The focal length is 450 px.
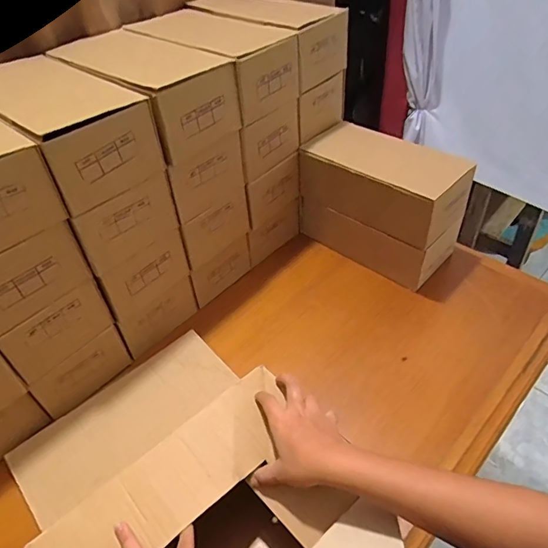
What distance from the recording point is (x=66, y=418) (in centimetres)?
67.7

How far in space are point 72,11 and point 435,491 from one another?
76.8 centimetres

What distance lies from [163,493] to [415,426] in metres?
0.347

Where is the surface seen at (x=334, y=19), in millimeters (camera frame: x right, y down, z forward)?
(95, -395, 704)

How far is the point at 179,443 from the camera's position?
0.521m

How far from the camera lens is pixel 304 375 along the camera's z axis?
70.6cm

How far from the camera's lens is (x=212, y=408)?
1.815ft

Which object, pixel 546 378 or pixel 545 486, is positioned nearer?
pixel 545 486

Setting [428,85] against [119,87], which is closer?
[119,87]

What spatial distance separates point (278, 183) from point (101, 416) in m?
0.481

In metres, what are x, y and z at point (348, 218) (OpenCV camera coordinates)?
(0.133, -0.099, 0.807)

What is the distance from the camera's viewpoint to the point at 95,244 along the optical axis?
0.577 meters

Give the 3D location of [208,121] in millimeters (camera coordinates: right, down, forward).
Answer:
(-89, -208, 617)

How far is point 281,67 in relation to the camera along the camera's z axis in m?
0.676

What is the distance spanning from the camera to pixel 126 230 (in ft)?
1.972

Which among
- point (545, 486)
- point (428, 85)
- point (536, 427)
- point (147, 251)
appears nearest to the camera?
point (147, 251)

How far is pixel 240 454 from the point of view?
51.7 cm

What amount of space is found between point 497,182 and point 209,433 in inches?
37.97

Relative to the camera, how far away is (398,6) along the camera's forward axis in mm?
1030

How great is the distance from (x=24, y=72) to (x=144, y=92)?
0.629 ft

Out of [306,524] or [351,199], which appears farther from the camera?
[351,199]

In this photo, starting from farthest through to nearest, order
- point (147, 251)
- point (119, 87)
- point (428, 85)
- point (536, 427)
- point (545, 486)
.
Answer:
point (536, 427) → point (545, 486) → point (428, 85) → point (147, 251) → point (119, 87)

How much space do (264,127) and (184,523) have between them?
0.552 m
